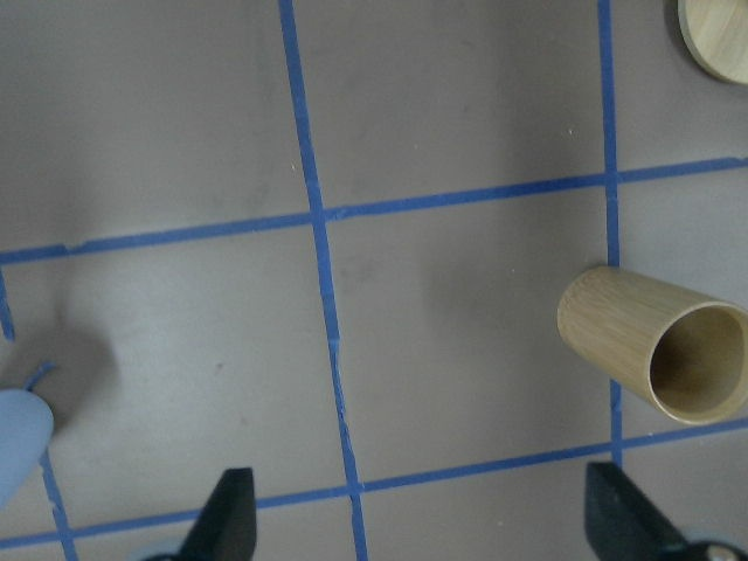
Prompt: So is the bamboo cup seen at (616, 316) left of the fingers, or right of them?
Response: I'd say right.

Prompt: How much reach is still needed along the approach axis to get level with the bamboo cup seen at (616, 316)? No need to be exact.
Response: I'd say 22 centimetres.

